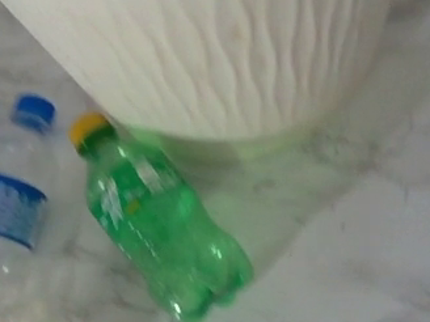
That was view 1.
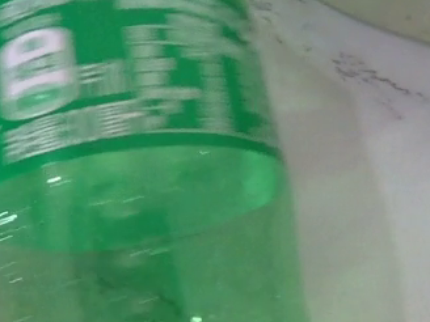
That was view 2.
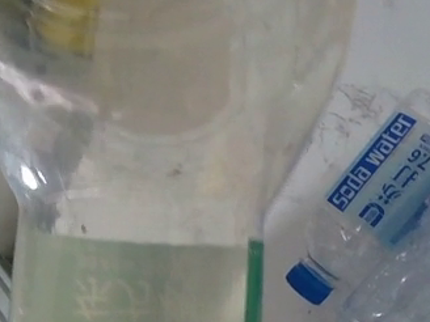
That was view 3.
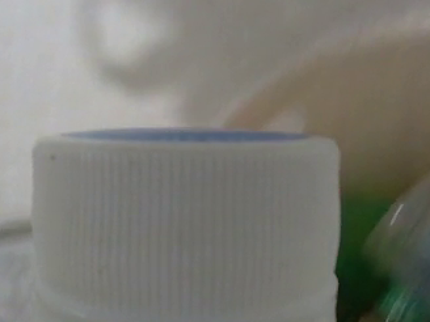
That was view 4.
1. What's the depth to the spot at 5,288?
0.733 m from the camera.
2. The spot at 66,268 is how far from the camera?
It's about 0.073 m away.
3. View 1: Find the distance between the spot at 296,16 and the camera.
The spot at 296,16 sits about 0.233 m away.
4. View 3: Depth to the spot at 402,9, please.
It's roughly 0.458 m from the lens.
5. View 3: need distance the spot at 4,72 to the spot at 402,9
Around 0.434 m, point to point.
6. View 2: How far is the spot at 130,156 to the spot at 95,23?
Somewhere around 0.023 m.
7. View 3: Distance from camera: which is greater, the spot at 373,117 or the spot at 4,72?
The spot at 373,117 is farther.
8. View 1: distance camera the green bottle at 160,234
The depth is 0.301 m.
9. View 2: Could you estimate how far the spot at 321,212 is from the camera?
Its depth is about 0.125 m.
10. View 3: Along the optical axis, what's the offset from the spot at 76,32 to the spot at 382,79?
Approximately 0.364 m.
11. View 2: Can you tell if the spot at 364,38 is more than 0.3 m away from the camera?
Nope.
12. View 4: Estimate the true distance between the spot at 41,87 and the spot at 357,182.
Looks like 0.387 m.
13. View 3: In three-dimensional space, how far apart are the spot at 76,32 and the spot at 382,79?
Around 0.399 m.
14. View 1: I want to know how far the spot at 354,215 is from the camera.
0.341 m.
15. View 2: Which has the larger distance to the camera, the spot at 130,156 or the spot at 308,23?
The spot at 308,23, by depth.
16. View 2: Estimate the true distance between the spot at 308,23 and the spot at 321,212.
Roughly 0.051 m in a straight line.
